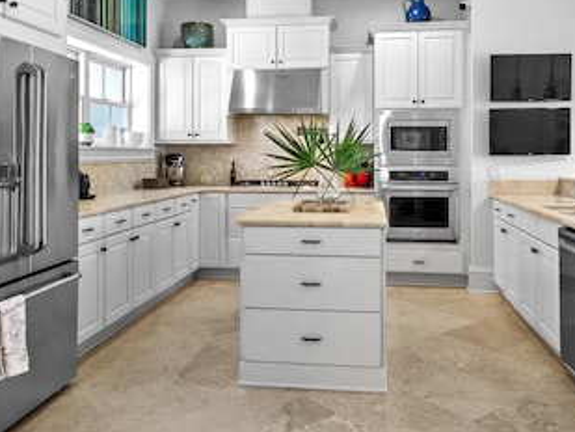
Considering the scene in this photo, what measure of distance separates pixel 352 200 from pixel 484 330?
4.42 ft

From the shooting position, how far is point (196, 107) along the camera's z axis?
5956mm

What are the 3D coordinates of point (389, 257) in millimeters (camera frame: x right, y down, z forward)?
(933, 364, 5568)

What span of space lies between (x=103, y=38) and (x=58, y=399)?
9.50ft

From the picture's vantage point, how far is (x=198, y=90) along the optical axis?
594cm

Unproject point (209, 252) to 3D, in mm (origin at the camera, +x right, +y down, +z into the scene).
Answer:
(-728, 321, 5789)

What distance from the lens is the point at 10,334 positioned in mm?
2583

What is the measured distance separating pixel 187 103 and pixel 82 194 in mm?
1863

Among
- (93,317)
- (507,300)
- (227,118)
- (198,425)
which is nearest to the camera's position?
(198,425)

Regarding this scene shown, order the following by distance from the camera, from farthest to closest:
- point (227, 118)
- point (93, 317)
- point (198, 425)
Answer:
point (227, 118), point (93, 317), point (198, 425)

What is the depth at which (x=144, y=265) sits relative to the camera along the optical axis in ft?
14.7

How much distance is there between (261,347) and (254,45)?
3.35 m

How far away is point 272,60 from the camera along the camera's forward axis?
5.68 m

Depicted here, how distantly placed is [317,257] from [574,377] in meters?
1.59

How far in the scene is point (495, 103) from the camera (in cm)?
519

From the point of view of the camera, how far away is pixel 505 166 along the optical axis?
5.30 meters

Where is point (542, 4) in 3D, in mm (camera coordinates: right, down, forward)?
(2220, -1839, 5053)

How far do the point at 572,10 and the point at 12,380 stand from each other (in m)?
4.96

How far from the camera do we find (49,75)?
2819 mm

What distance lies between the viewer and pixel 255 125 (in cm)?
623

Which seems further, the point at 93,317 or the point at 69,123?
the point at 93,317

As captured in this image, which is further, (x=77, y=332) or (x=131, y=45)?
(x=131, y=45)

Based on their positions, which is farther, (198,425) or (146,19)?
(146,19)
